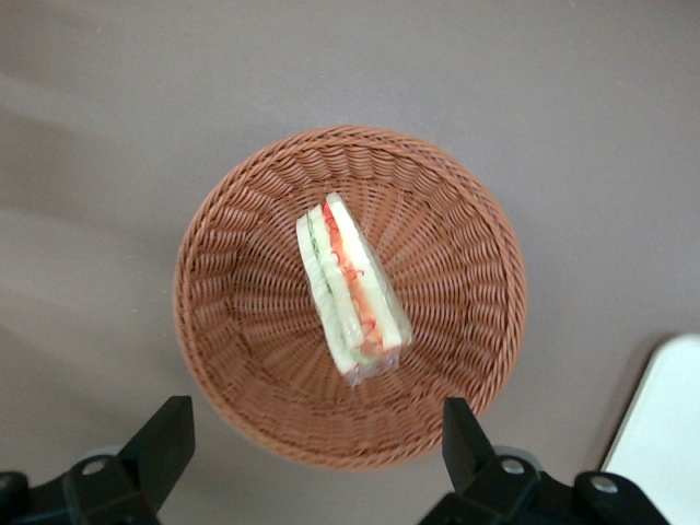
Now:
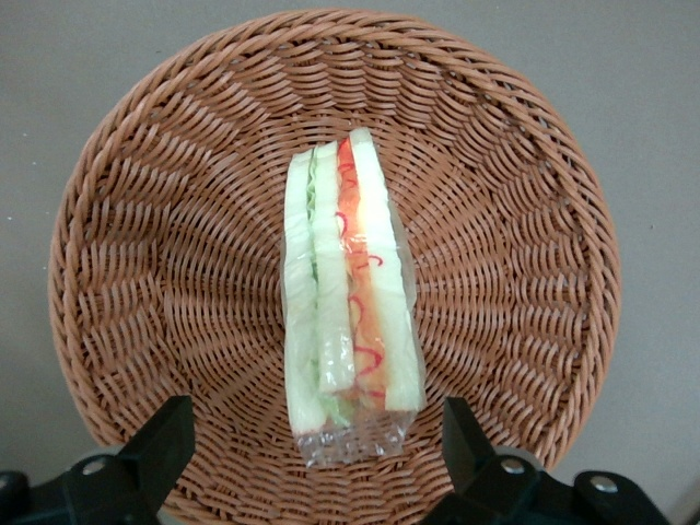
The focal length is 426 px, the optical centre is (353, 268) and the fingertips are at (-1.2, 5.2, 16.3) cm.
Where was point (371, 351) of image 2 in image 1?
[369, 322]
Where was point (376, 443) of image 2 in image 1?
[382, 366]
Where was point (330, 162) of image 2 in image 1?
[320, 219]
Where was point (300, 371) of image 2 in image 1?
[335, 342]
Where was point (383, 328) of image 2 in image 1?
[371, 307]
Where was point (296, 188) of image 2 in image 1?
[305, 242]
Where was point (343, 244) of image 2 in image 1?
[340, 269]
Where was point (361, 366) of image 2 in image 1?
[366, 331]
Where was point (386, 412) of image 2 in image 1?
[385, 350]
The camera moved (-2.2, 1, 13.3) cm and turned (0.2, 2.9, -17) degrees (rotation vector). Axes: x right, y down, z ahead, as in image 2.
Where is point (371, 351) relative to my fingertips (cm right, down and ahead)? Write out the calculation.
Match in image 1: (369, 322)
Lens distortion: small
Without the rotation = (369, 322) rotated by (-0.2, -2.9, 17) degrees = (331, 323)
Disparity in x = 331 − 371 = -40 px
Pixels from centre = 331 − 353 = -22 px
Depth = (focal length × move right − pixels from centre × move ahead) ÷ disparity = (426 × (-2.2) − (-22) × 13.3) ÷ (-40) = (-937.2 − (-292.6)) ÷ (-40) = -644.6 ÷ (-40) = 16.1 cm
Right of the camera = (x − centre x) × depth ÷ focal length = (371 − 353) × 16.1 ÷ 426 = 0.7 cm
Down from the camera = (y − centre y) × depth ÷ focal length = (351 − 268) × 16.1 ÷ 426 = 3.1 cm
From the fingertips = (right, down, depth) − fingertips = (0.7, 3.1, 16.1) − (-1.2, 5.2, 16.3) = (1.9, -2.1, -0.2) cm
Between the fingers? no
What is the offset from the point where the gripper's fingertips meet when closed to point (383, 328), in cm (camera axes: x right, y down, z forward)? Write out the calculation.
Match in image 1: (371, 307)
Lens distortion: small
Without the rotation = (371, 307) rotated by (-0.2, -2.9, 17) degrees = (337, 309)
Disparity in x = 337 − 383 = -46 px
Pixels from centre = 337 − 353 = -16 px
Depth = (focal length × move right − pixels from centre × move ahead) ÷ disparity = (426 × (-2.2) − (-16) × 13.3) ÷ (-46) = (-937.2 − (-212.8)) ÷ (-46) = -724.4 ÷ (-46) = 15.7 cm
Right of the camera = (x − centre x) × depth ÷ focal length = (383 − 353) × 15.7 ÷ 426 = 1.1 cm
Down from the camera = (y − centre y) × depth ÷ focal length = (328 − 268) × 15.7 ÷ 426 = 2.2 cm
From the fingertips = (right, down, depth) − fingertips = (1.1, 2.2, 15.7) − (-1.2, 5.2, 16.3) = (2.3, -3.0, -0.6) cm
Between the fingers? no
